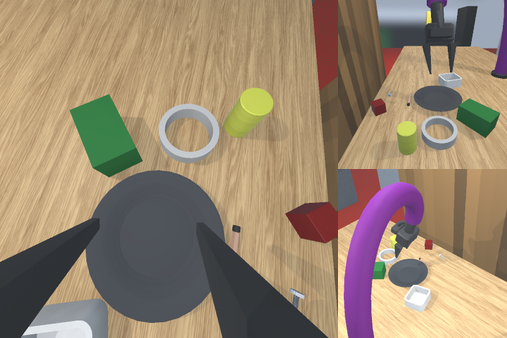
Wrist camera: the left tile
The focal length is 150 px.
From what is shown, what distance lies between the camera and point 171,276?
0.650 feet

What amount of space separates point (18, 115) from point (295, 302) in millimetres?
509

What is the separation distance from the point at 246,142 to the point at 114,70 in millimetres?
287

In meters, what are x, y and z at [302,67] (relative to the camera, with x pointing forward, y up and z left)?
(0.301, 0.203, -0.267)

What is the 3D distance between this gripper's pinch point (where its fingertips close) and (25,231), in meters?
0.23

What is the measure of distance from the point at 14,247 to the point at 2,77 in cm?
32.0

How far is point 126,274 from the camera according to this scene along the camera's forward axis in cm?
19.6

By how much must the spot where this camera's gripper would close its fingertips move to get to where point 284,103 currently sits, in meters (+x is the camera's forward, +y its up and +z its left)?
(0.174, 0.159, -0.229)

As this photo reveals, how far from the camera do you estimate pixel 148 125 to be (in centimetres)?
26.4

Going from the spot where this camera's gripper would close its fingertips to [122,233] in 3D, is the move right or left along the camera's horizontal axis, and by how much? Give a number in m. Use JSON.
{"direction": "left", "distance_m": 0.052}

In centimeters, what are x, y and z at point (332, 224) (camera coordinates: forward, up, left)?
(18.6, -6.9, -20.3)

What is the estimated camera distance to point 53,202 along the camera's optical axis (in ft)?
0.75

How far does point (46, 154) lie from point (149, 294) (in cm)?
26.3

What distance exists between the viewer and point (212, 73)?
29.6 cm

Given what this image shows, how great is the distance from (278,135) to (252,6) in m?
0.34

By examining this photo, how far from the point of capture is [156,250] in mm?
207

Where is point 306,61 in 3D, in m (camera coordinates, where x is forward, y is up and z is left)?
(0.305, 0.218, -0.281)

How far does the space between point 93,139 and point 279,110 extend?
1.044 ft

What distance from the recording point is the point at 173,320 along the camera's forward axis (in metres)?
0.19

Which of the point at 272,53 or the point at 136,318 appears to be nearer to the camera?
the point at 136,318

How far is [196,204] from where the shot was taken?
21.6cm

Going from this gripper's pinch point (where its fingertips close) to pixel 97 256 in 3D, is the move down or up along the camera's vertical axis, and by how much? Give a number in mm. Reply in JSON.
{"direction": "down", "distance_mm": 75}

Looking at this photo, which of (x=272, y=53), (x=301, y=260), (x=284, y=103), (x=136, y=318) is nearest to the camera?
(x=136, y=318)

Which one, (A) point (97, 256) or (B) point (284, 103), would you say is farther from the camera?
(B) point (284, 103)

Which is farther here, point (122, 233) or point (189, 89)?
point (189, 89)

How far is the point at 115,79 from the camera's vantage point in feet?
0.95

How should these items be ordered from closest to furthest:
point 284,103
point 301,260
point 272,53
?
1. point 301,260
2. point 284,103
3. point 272,53
